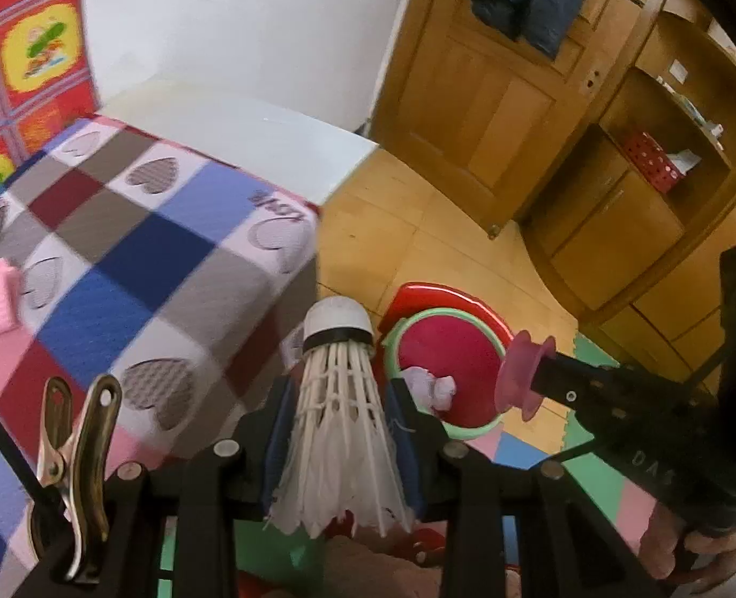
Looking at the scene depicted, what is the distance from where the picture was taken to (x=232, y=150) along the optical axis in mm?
289

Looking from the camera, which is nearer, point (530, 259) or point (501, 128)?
point (501, 128)

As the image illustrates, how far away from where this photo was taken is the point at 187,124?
0.981 ft

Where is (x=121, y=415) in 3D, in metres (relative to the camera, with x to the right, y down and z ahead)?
(-0.147, 0.071, 0.148)

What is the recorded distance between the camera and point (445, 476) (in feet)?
0.241

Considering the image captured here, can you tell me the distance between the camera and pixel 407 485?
77mm

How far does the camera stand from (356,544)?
645 millimetres

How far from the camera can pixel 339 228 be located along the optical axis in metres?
1.296

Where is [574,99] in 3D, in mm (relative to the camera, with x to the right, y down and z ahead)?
(798, -740, 884)

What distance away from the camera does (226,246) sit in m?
0.229

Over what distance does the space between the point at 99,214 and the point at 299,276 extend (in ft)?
0.644

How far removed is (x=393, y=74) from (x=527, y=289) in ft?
3.990

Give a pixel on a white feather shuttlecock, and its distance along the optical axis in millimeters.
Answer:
(343, 418), 91 millimeters

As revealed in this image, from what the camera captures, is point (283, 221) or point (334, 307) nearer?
point (334, 307)

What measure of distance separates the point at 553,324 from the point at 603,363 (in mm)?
392

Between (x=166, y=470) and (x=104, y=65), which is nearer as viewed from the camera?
(x=166, y=470)

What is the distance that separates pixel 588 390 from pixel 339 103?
133.5cm

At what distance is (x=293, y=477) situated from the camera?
0.077 m
